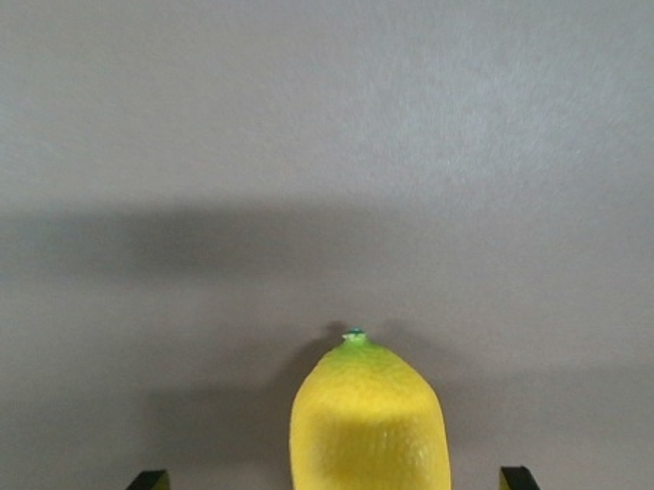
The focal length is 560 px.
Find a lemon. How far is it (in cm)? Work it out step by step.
Location: (367, 434)
Edge pixels: (290, 451), (446, 451)
Size in the image = 446 - 290 = 156 px
True size ≈ 5.2 cm
Depth = focal length · true size / size in the image = 560 · 5.2 / 156 = 18.7 cm
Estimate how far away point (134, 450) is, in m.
0.235
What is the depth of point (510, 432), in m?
0.239
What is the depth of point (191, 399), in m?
0.232
